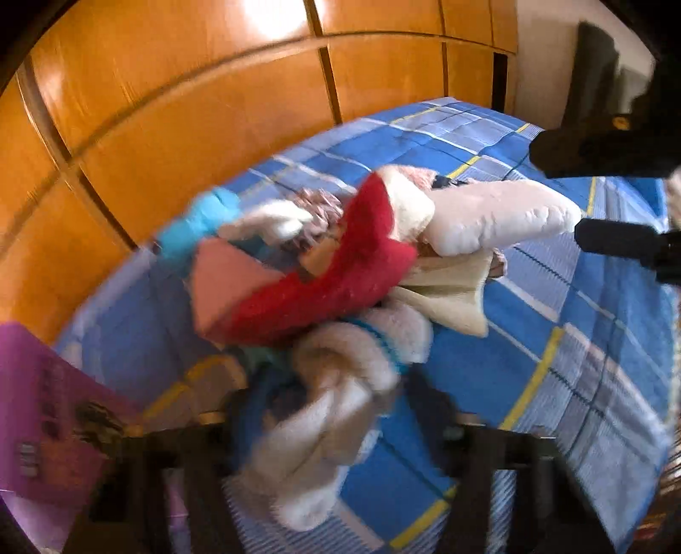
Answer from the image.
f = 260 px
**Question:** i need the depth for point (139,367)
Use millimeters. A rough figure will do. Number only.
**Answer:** 163

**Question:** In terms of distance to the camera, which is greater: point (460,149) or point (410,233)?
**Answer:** point (460,149)

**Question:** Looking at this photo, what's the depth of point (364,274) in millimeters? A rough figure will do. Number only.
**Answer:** 102

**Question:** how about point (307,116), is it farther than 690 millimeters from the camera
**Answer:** No.

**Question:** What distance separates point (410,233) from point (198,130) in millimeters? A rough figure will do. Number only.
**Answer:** 300

